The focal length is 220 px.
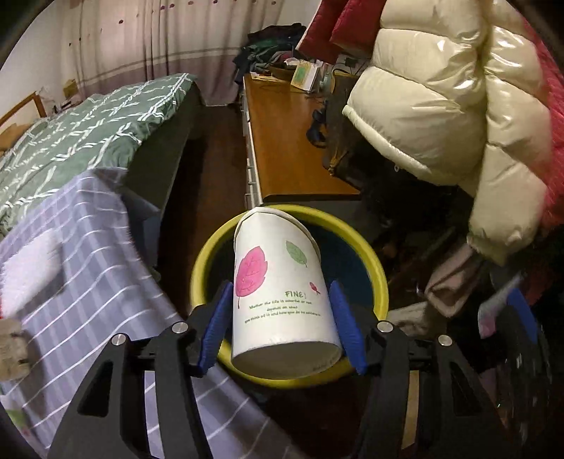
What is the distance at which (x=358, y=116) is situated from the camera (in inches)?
12.57

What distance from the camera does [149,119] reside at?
2.448ft

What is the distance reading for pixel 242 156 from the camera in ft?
5.47

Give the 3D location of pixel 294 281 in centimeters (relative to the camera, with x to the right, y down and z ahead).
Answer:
(0.7, 2.2, 9.8)

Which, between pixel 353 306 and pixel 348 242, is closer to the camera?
pixel 353 306

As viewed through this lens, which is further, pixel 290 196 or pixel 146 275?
pixel 290 196

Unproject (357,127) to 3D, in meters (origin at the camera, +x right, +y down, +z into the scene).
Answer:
(0.130, -0.175, 0.315)

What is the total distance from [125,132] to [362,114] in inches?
32.48

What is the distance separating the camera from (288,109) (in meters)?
0.90

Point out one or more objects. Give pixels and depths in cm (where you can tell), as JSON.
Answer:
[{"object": "wooden desk", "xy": [286, 141], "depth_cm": 68.4}, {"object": "white paper cup", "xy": [282, 293], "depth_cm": 9.2}, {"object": "green quilt", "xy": [88, 138]}, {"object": "striped grey cloth", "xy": [88, 282]}, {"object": "cream puffer jacket", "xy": [441, 106], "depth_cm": 16.4}]

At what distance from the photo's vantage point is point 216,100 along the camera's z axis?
2.19m

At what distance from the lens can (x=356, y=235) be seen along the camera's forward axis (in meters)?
0.29

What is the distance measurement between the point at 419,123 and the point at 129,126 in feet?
3.14

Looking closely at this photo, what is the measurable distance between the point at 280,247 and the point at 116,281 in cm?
15.6

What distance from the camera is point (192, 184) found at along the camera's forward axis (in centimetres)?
141.5

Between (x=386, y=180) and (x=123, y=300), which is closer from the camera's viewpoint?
(x=123, y=300)

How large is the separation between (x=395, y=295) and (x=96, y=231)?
25.00 inches

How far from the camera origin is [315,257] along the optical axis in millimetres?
127
